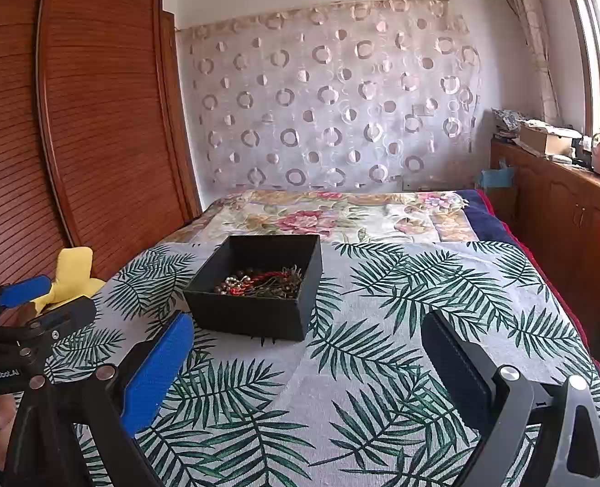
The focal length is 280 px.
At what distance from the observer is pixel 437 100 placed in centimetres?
167.7

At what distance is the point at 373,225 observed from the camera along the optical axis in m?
1.15

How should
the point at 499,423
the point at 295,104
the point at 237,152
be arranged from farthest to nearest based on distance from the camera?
the point at 237,152 → the point at 295,104 → the point at 499,423

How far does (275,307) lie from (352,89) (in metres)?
1.99

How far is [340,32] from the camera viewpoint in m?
1.60

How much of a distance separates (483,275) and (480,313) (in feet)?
0.25

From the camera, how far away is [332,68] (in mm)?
1755

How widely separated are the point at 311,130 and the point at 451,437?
2.11 metres

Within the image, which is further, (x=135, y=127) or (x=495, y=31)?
(x=495, y=31)

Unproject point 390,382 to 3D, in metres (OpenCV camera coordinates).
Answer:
(0.077, 0.121, 0.213)

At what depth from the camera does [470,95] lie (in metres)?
1.59

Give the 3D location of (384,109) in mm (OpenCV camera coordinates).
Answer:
(611, -979, 1825)

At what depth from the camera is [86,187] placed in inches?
31.16

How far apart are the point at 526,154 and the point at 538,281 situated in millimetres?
1579

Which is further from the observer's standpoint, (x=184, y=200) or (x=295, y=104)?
(x=295, y=104)

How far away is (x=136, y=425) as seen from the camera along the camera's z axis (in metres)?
0.06

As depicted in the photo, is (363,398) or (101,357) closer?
(363,398)

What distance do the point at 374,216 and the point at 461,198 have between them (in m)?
0.49

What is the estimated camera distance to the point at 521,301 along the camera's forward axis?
25.1 centimetres

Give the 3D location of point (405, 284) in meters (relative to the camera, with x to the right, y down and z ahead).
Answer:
(0.129, 0.051, 0.327)

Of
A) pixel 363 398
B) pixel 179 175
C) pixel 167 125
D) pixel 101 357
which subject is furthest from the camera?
pixel 179 175

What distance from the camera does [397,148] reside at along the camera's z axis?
6.357 ft

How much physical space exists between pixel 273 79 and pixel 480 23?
171.7 cm
